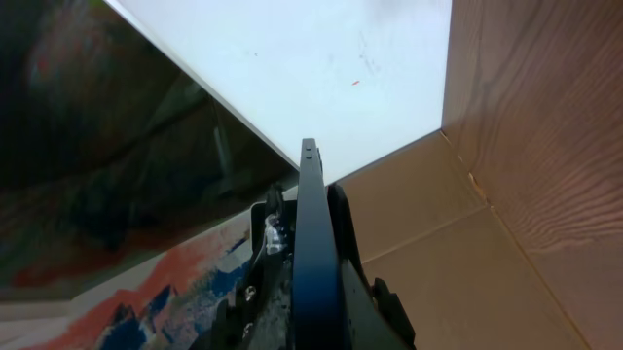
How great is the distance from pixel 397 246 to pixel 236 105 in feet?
1.673

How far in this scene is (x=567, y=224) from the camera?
0.441m

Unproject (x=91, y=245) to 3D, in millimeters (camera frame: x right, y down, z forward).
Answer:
(-654, 217, 945)

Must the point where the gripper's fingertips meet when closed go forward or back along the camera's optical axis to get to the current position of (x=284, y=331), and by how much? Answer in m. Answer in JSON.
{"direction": "back", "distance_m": 0.032}

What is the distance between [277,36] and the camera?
39.4cm

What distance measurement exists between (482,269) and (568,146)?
1.345 ft

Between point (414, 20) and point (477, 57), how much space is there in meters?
0.107

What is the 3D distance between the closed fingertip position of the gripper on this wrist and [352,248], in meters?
0.028

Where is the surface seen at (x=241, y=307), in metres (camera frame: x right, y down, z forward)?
(-0.033, 0.067, 0.157)

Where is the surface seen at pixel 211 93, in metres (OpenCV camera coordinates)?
(-0.135, -0.111, 0.440)

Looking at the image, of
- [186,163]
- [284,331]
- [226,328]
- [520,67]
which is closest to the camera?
[284,331]

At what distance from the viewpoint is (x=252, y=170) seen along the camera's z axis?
0.887 meters

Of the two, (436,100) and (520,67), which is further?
(436,100)

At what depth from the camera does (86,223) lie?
956 millimetres

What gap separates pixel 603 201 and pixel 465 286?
0.396m

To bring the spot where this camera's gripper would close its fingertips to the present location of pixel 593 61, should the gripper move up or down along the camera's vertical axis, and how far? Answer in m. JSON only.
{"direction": "up", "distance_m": 0.132}

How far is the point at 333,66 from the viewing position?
47.4cm

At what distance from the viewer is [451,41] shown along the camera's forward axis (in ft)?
1.671

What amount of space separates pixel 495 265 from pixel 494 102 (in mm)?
387

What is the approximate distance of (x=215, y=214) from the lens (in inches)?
35.02

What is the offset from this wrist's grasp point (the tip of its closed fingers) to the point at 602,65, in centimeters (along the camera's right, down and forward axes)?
(24.8, -12.6, 17.0)

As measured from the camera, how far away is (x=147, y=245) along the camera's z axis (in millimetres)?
916

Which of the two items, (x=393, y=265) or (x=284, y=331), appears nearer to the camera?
(x=284, y=331)

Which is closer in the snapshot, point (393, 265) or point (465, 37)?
point (465, 37)

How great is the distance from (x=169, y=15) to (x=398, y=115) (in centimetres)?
48.2

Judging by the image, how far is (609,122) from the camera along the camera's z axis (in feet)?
0.939

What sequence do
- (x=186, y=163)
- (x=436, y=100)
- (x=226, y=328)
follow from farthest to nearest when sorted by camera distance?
(x=186, y=163)
(x=436, y=100)
(x=226, y=328)
